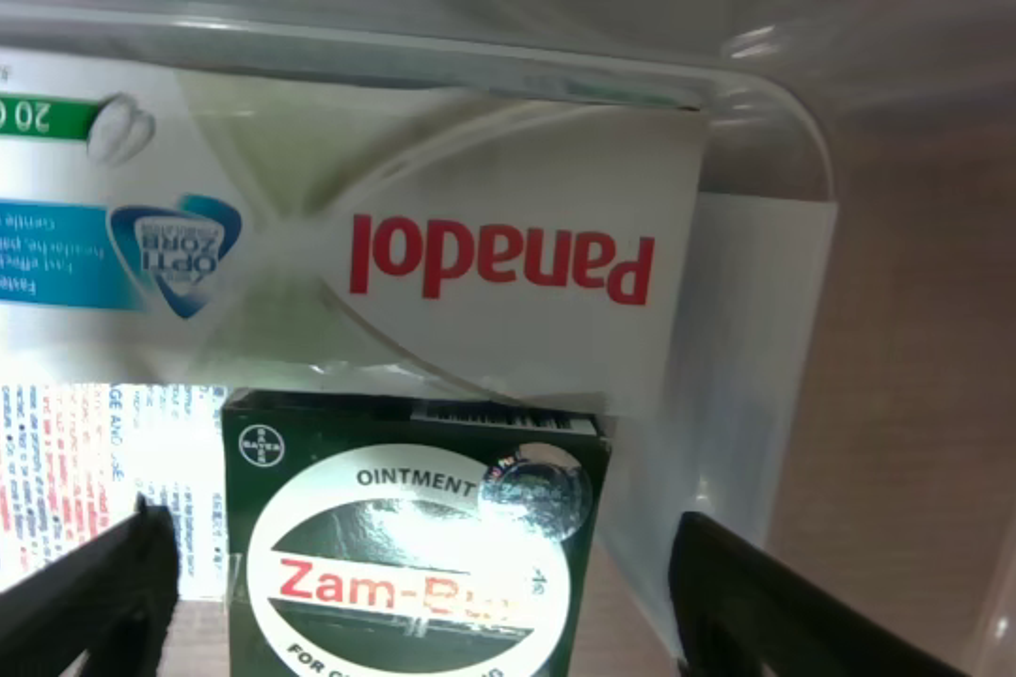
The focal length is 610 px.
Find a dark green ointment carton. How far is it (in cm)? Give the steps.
Position in the image: (414, 504)
Edges: (230, 534), (591, 534)
Apparent size = 591 − 230 = 361 px
Real size ≈ 6.3 cm
Depth = focal length × real size / apparent size = 610 × 6.3 / 361 = 10.6 cm
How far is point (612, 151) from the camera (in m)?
0.09
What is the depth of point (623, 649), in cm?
16.7
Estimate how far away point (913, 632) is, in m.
0.19
